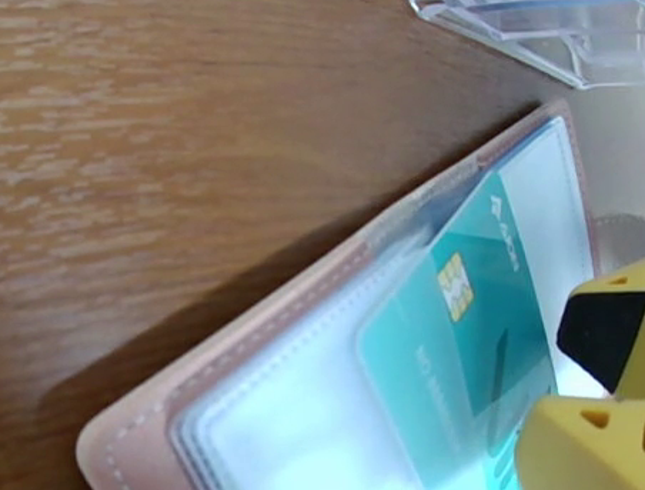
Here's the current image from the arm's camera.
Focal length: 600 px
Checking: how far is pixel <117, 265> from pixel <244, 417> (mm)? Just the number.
28
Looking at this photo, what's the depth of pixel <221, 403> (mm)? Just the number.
81
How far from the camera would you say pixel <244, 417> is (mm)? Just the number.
84
